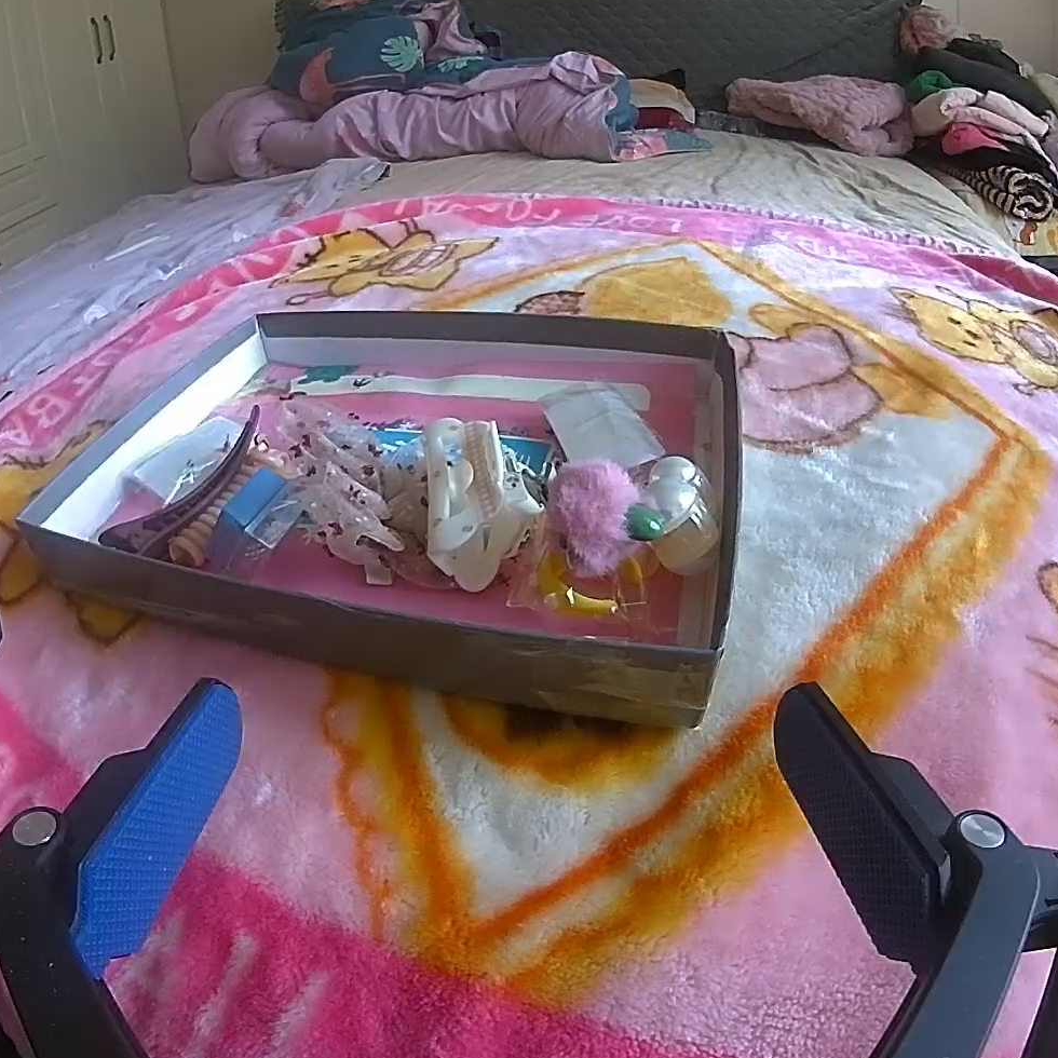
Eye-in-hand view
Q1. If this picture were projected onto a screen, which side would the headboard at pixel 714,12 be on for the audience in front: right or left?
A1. Right

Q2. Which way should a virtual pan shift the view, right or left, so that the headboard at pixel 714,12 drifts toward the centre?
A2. Right

